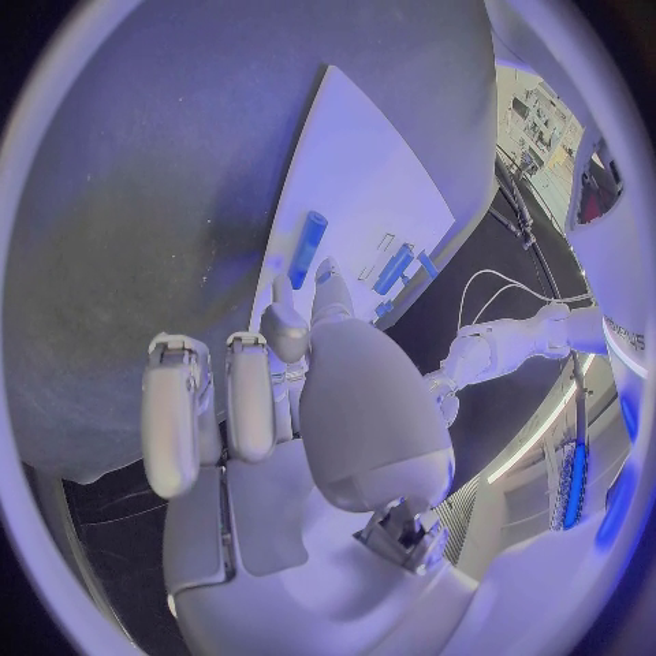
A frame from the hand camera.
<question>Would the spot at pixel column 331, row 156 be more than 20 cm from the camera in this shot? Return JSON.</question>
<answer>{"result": false}</answer>
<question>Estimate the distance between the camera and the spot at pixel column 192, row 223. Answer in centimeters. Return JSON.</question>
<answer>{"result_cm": 7.6}</answer>
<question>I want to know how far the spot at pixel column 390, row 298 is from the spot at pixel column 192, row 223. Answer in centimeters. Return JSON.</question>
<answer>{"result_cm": 38.6}</answer>
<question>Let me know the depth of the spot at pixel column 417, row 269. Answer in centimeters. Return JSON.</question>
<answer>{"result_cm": 38.6}</answer>
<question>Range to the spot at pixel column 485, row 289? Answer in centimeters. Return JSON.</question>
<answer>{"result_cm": 57.0}</answer>
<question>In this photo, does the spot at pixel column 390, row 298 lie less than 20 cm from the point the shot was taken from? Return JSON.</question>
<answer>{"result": false}</answer>
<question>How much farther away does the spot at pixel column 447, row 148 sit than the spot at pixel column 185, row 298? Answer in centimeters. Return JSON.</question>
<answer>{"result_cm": 3.5}</answer>
